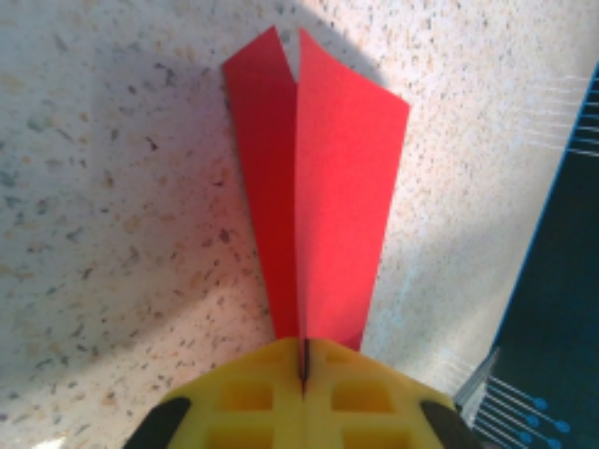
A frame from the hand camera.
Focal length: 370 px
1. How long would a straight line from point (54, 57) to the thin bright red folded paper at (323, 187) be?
8.2 cm
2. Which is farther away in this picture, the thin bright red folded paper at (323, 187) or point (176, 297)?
the thin bright red folded paper at (323, 187)
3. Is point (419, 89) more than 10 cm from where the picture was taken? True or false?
true
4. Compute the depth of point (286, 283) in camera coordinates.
12.3 cm
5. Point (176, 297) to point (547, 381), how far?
72.7 cm
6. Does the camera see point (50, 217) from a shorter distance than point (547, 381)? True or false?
true
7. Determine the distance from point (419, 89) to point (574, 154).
55.6 cm
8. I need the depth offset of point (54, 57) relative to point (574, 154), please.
-50.2 cm
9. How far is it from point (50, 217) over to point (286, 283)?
7.2 cm
